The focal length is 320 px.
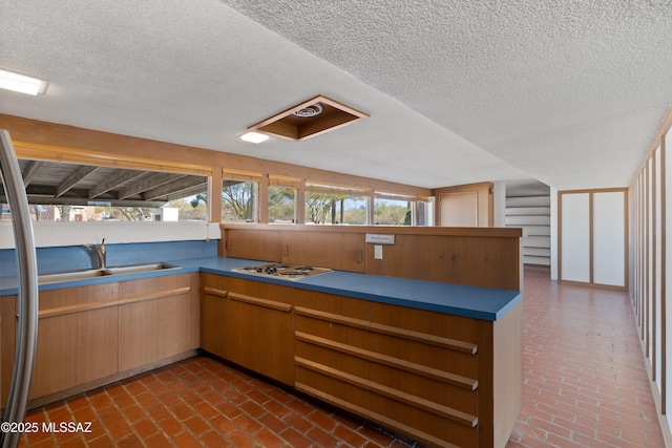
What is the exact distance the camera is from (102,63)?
1870 mm

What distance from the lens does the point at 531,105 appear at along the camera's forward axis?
1771 mm

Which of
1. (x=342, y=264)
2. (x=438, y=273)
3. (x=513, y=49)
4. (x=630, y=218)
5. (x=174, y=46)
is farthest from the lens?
(x=630, y=218)

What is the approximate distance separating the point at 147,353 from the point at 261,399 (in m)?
1.14

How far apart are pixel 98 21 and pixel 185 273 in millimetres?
2094

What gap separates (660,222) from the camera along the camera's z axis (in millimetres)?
2070

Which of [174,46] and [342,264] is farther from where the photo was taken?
[342,264]

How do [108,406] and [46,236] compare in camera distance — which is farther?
[46,236]

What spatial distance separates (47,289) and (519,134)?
359cm

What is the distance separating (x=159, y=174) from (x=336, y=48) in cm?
328

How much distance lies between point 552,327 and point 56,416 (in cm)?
472

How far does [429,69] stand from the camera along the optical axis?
134cm

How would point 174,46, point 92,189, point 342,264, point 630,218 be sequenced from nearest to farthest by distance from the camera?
1. point 174,46
2. point 342,264
3. point 92,189
4. point 630,218

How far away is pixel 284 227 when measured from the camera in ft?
10.4

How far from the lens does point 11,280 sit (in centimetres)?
231

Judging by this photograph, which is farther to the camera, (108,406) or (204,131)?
(204,131)

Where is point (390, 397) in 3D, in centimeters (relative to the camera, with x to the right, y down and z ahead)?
(30, 98, 180)

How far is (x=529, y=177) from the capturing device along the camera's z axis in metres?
7.12

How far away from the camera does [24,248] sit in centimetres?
72

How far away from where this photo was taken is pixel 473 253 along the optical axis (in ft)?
6.72

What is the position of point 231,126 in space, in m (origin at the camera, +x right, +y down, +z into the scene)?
(-1.02, -0.95, 3.12)

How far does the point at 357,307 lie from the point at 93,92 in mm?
2390

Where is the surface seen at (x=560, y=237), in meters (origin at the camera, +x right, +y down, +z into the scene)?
(4.62, 0.28, 6.57)
